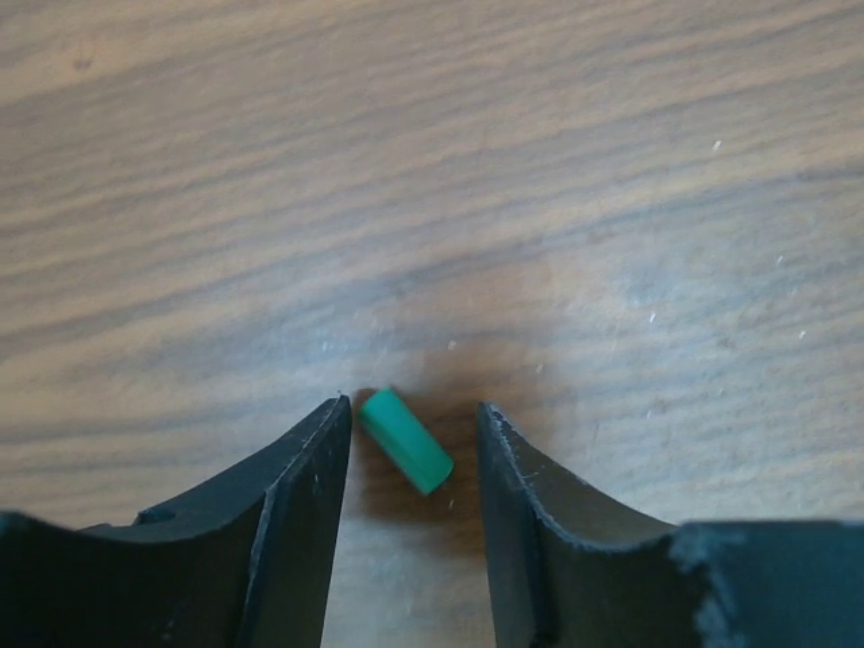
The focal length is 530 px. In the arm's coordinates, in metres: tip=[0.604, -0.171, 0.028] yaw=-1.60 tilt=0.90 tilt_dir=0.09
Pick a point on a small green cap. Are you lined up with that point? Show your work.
Small green cap: at (388, 419)
Going straight down, the gripper lands at: (411, 415)
Gap right in the picture ≈ -0.006 m
Gap up in the picture ≈ 0.000 m
Picture right, in the arm's axes = (cos(yaw), sin(yaw)) = (cos(-1.60), sin(-1.60)) = (-0.029, -1.000)
Picture up, in the arm's axes = (-sin(yaw), cos(yaw)) = (1.000, -0.029)
Move = gap right × picture right + gap up × picture up = -0.006 × (-0.029, -1.000) + 0.000 × (1.000, -0.029) = (0.000, 0.006) m
Target = tip + move = (0.604, -0.171) + (0.000, 0.006) = (0.604, -0.165) m
Length of the move = √(0.000² + 0.006²) = 0.006 m
Lined up (within 0.02 m)? 0.006 < 0.02, so yes
